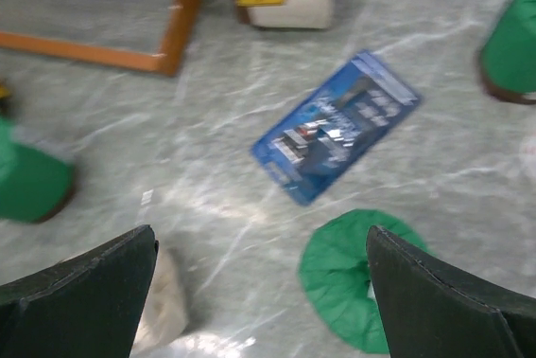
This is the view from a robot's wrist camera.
(1) Trimming the picture from its right side, which would disappear sooner: the blue packet at (313,146) or the green roll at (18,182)?
(1) the green roll
(2) the blue packet
Solution: 2
(2) If this photo were mirrored horizontally, would the green roll appear to the right or left of the blue packet at (313,146)?
(1) right
(2) left
Solution: 1
